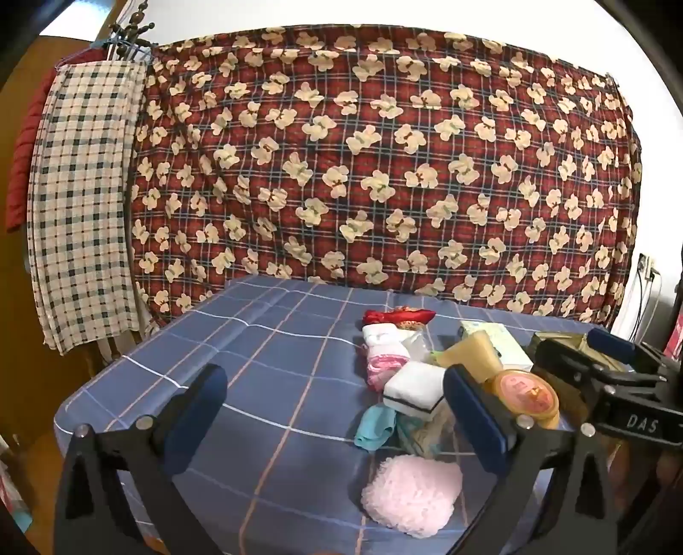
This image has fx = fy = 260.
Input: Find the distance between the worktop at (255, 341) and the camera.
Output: around 38.7 centimetres
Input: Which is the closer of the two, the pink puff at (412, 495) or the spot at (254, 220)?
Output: the pink puff at (412, 495)
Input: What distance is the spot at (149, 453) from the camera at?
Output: around 4.9 centimetres
